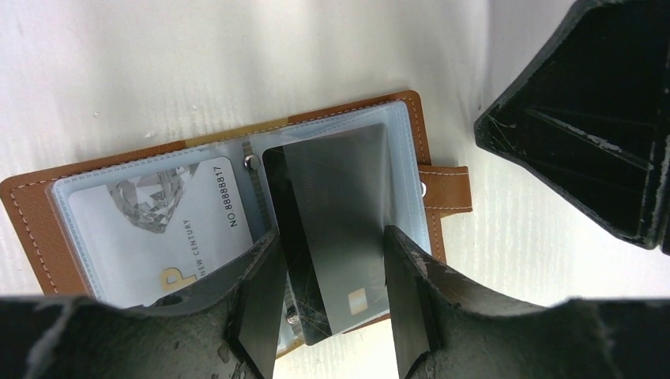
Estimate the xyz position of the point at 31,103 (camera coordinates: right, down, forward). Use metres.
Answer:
(-0.119, -0.034, 0.131)

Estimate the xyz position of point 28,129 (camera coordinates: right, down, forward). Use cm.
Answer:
(-12.2, -2.4, 13.2)

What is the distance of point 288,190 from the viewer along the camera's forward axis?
0.126m

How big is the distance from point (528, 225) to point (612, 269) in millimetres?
61

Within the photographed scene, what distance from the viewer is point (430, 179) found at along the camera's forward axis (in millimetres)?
156

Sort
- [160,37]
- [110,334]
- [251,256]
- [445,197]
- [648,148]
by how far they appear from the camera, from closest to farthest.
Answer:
[110,334] → [648,148] → [251,256] → [160,37] → [445,197]

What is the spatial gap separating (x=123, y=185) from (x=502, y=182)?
0.165m

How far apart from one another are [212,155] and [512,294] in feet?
0.533

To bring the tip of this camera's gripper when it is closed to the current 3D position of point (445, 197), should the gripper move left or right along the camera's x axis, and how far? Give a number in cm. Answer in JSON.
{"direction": "right", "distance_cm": 5.1}

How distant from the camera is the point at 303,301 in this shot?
0.134 meters

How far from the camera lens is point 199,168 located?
13.3cm

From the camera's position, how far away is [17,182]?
134 mm

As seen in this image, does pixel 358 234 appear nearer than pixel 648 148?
No

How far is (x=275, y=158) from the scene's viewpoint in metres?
0.123

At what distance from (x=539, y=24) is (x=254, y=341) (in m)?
0.173

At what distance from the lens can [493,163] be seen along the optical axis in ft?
0.533

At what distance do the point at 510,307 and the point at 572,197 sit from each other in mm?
61

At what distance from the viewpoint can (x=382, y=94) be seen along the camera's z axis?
14.9 centimetres

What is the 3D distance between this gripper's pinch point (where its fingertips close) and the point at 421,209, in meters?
0.039

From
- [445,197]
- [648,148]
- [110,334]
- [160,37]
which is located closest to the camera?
[110,334]

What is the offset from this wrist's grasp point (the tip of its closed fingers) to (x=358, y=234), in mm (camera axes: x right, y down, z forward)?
(9, -1, -13)

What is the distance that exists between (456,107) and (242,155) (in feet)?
0.317

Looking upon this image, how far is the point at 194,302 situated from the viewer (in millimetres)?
70

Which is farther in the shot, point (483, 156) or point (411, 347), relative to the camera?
point (483, 156)

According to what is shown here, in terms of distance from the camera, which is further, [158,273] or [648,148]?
[158,273]

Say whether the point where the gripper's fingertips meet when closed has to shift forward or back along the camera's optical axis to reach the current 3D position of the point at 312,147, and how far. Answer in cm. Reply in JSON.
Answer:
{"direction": "back", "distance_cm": 2.2}

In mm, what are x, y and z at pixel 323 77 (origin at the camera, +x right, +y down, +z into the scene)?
(-7, -48, 144)
